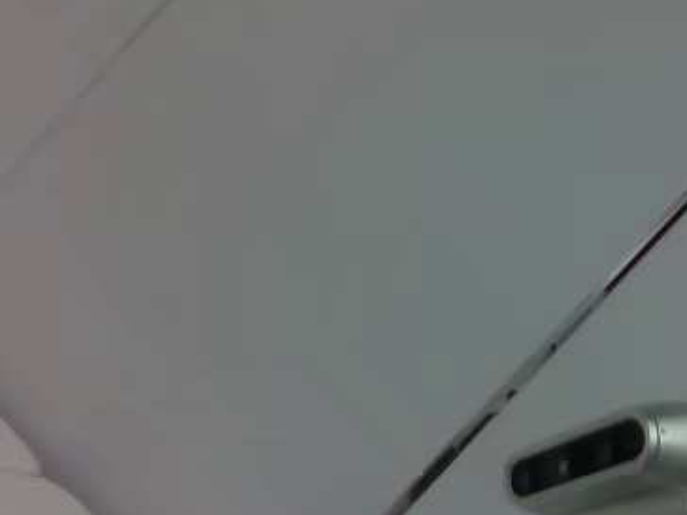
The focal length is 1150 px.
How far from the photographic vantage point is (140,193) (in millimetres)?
822

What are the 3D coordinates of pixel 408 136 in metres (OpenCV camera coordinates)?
(0.044, -0.081, 0.777)

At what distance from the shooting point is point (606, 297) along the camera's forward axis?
2.365 feet

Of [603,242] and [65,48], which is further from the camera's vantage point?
[65,48]

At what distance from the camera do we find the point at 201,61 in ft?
2.73

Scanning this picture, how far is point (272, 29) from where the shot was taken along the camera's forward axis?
82.1cm

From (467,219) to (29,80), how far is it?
1.124 feet

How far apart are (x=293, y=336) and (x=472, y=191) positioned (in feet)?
0.50

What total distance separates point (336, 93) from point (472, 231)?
0.452ft

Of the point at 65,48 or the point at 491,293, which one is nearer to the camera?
the point at 491,293

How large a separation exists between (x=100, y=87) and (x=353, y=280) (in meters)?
0.24

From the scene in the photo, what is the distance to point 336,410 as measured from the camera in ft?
2.46

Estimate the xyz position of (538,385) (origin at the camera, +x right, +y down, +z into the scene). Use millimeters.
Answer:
(123, 81, 719)

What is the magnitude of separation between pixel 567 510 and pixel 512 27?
1.404 ft

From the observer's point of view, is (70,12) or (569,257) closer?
(569,257)

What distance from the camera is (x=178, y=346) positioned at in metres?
0.79

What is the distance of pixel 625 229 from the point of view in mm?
725

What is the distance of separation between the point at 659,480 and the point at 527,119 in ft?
1.33

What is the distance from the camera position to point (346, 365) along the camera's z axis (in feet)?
2.47

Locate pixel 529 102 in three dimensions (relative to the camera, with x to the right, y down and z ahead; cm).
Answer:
(12.2, -10.2, 75.9)

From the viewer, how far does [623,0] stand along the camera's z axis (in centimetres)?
75.5
